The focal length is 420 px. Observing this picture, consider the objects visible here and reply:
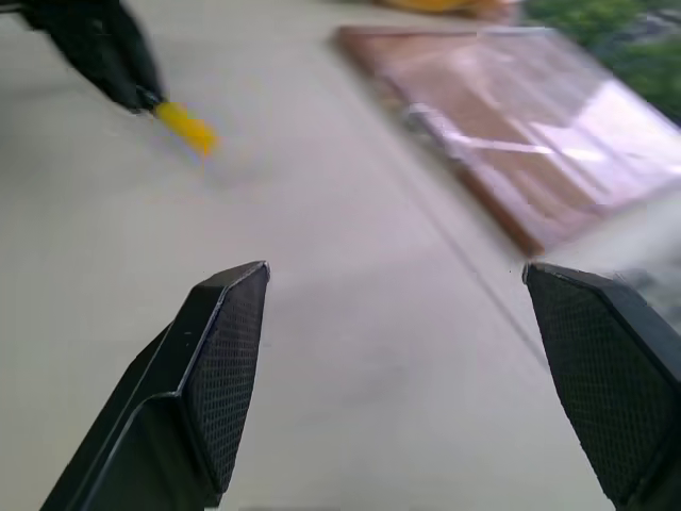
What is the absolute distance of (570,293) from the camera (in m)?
0.080

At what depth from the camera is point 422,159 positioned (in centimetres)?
35.0

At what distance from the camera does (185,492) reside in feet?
0.206

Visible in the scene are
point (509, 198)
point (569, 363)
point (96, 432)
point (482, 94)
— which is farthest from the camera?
point (482, 94)

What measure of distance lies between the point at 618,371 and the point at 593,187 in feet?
1.306

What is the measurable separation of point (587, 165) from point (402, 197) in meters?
0.238

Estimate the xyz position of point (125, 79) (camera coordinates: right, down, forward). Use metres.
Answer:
(-0.109, -0.092, 0.216)

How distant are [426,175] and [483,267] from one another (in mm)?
91

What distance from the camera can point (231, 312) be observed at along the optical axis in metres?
0.076

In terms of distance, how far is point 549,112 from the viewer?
47.7 centimetres

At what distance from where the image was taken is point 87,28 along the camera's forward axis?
20.6cm

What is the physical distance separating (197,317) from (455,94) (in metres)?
0.432

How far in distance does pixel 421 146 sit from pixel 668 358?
0.320 metres

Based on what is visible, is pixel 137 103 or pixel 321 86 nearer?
pixel 137 103

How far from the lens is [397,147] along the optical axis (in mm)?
350

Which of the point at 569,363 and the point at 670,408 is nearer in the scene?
the point at 670,408

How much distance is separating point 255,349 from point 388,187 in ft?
0.808

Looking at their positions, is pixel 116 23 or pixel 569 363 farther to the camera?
pixel 116 23

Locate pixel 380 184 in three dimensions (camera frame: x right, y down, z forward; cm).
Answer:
(3.5, -5.4, 31.8)

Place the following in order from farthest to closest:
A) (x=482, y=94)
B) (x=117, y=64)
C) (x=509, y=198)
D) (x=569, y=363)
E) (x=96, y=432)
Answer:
(x=482, y=94), (x=509, y=198), (x=117, y=64), (x=569, y=363), (x=96, y=432)

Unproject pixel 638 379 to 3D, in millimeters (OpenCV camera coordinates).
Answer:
(45, 18, 62)

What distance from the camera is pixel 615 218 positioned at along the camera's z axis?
37.8 centimetres

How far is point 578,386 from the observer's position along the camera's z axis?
0.253ft
